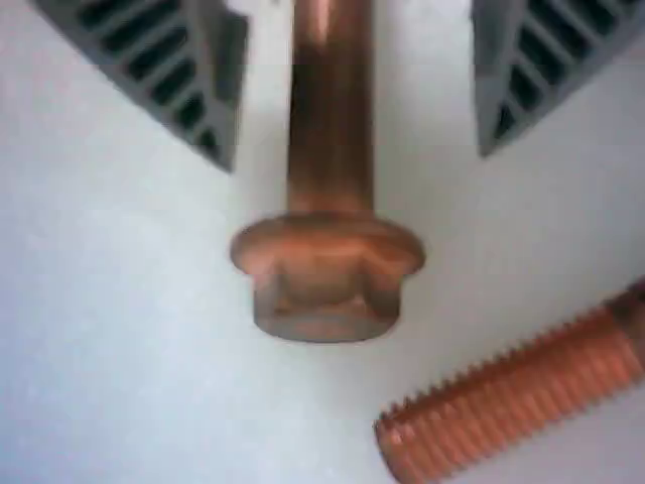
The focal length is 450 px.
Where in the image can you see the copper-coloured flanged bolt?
(329,257)

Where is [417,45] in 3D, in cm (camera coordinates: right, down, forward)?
(2.7, -5.6, 12.9)

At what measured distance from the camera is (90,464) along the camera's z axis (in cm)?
14.1

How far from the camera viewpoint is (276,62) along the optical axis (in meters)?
0.126

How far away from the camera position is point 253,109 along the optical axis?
0.128 meters

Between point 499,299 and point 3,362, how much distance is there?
0.152 metres

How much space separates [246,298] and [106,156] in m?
0.056

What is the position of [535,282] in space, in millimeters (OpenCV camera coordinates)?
(69, 13, 149)

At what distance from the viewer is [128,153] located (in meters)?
0.126

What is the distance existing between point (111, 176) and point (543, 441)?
0.166 m

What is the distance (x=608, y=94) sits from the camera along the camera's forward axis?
0.454ft

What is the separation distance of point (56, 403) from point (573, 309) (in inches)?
6.54

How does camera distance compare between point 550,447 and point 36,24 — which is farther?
point 550,447

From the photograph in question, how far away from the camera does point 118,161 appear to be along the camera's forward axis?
0.412 ft

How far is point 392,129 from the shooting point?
0.134 meters

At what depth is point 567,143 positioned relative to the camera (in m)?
0.140
